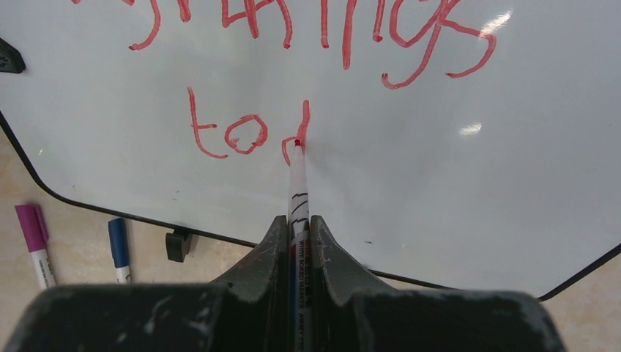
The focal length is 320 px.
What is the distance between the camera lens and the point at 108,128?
198mm

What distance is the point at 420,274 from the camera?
26.0 centimetres

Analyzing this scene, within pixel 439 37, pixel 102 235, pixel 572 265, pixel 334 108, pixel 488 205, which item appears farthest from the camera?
pixel 102 235

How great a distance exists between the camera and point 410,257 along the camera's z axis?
247 mm

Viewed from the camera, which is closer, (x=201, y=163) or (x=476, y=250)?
(x=201, y=163)

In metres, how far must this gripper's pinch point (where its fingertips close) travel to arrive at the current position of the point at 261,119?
0.066

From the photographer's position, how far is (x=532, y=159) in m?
0.175

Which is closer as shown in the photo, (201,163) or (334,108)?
(334,108)

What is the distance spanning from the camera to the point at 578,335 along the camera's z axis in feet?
0.985

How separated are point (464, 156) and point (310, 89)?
0.095 meters

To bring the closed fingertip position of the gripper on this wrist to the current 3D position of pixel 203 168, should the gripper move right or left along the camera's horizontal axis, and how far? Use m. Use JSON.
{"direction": "left", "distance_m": 0.067}

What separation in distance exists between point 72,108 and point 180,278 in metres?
0.161

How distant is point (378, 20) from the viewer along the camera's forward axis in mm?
138

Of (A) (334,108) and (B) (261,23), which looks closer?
(B) (261,23)

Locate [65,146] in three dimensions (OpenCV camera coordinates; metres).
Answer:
(-0.166, -0.022, 0.213)

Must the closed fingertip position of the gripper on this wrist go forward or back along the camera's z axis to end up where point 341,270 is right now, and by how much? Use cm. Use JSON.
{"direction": "back", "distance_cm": 6.7}

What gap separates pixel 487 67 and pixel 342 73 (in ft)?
0.220

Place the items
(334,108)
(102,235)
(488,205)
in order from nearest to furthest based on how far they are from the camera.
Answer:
(334,108) → (488,205) → (102,235)

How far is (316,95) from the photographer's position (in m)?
0.165

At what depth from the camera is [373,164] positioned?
0.626ft

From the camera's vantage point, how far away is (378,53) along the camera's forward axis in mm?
147

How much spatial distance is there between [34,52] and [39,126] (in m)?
0.056

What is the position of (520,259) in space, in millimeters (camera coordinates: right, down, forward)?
(156, 60, 232)

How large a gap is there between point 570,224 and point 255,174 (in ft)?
0.681

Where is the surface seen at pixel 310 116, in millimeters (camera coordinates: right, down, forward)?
(0, -34, 174)

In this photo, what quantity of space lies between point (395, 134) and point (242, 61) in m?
0.090

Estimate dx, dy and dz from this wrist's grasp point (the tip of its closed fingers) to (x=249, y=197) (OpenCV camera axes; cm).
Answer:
(-3.9, -0.7, 7.6)
